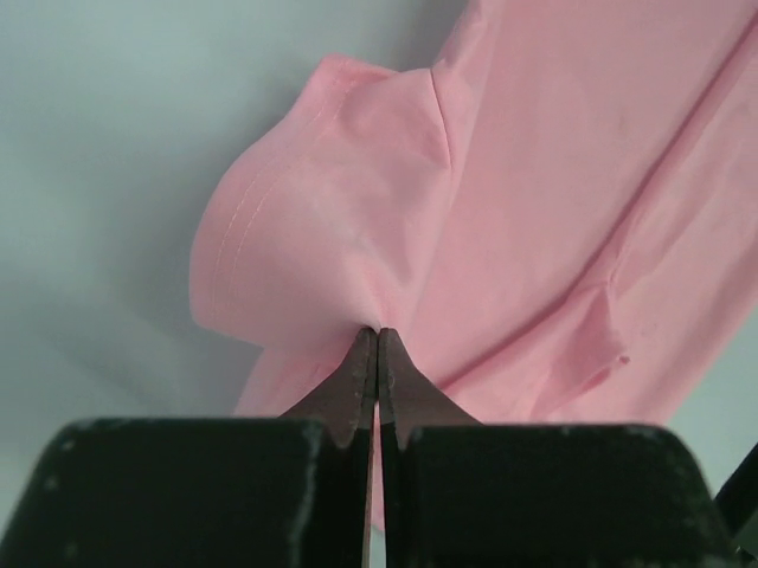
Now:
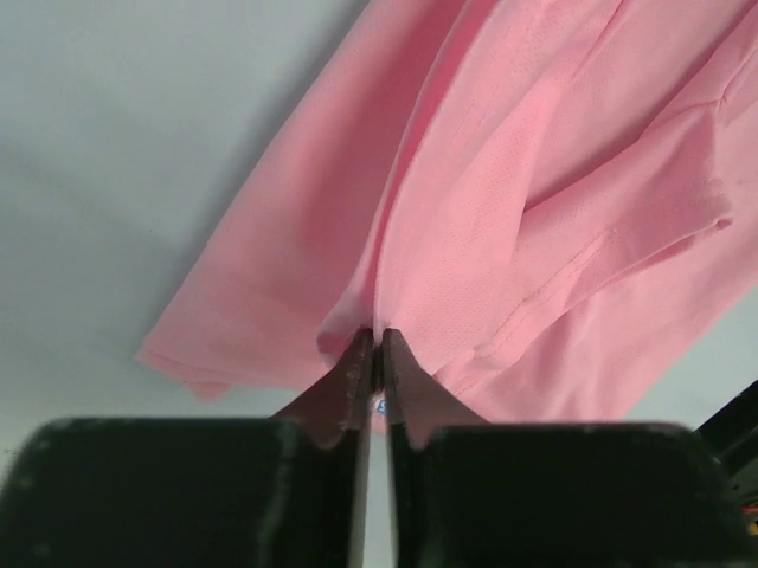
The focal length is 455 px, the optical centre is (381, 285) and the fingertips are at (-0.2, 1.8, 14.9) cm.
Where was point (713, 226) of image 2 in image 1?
[618, 361]
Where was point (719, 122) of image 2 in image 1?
[611, 294]
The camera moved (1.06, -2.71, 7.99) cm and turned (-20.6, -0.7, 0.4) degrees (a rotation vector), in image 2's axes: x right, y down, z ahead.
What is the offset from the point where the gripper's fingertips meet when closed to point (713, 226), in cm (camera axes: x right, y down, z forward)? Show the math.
Match in image 1: (618, 361)
Lens distortion: small
With the camera's turn undone = (618, 361) rotated by (20.6, 0.7, -0.4) degrees = (627, 194)
Parallax in x = 627 - 713 = -86 px
Pixels from centre = 627 - 381 = 246 px
Depth = (focal length * move right - pixels from centre * move ahead) / parallax = (455 * 1.06 - 246 * 7.99) / (-86) = (482.3 - 1965.54) / (-86) = -1483.24 / (-86) = 17.2 cm
Right of the camera ~ 12.8 cm
Down from the camera ~ -2.3 cm
From the fingertips = (right, down, depth) - fingertips = (12.8, -2.3, 17.2) - (-0.2, 1.8, 14.9) = (13.0, -4.1, 2.3) cm
Is that point where the fingertips would close? no
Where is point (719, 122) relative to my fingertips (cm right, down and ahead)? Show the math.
Match in image 1: (611, 294)
Lens distortion: small
With the camera's turn undone = (611, 294) rotated by (20.6, 0.7, -0.4) degrees = (632, 122)
Parallax in x = 632 - 719 = -87 px
Pixels from centre = 632 - 381 = 251 px
Depth = (focal length * move right - pixels from centre * move ahead) / parallax = (455 * 1.06 - 251 * 7.99) / (-87) = (482.3 - 2005.49) / (-87) = -1523.19 / (-87) = 17.5 cm
Right of the camera ~ 13.2 cm
Down from the camera ~ -6.4 cm
From the fingertips = (right, down, depth) - fingertips = (13.2, -6.4, 17.5) - (-0.2, 1.8, 14.9) = (13.4, -8.2, 2.6) cm
Is that point where the fingertips would close? no
